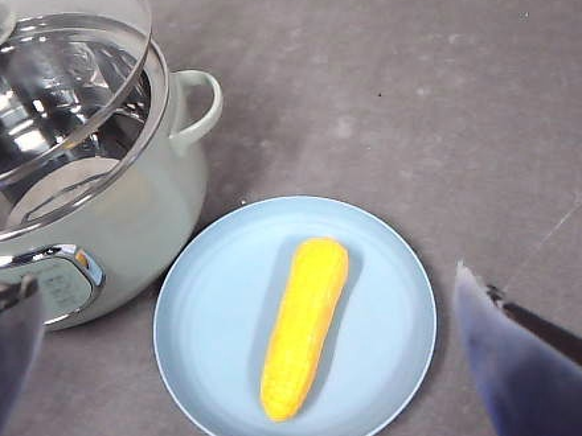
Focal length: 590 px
### Turning the picture a quarter turn clockwise, is the corn then below or above the lid?
below

### Seen from the camera, does reaching the corn from its right put the hand between the lid and the corn?
no

